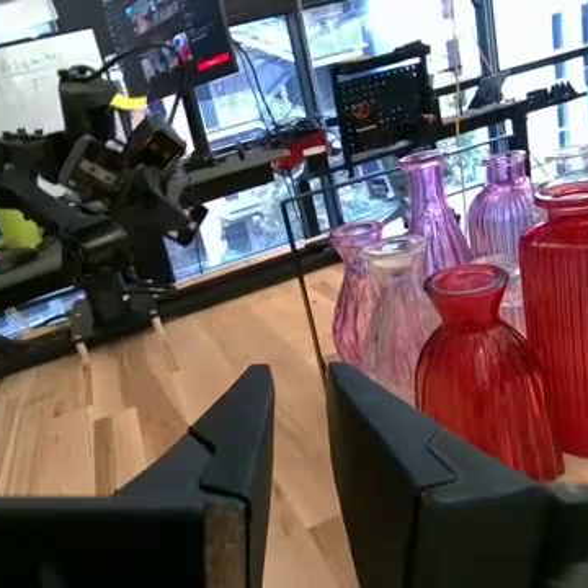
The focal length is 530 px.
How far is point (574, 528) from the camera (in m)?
0.035
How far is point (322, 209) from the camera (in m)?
3.036
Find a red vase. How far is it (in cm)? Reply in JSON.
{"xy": [479, 373], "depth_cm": 24.4}
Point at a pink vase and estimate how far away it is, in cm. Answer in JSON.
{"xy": [353, 236], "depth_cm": 35.3}
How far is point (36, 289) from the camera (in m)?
1.067
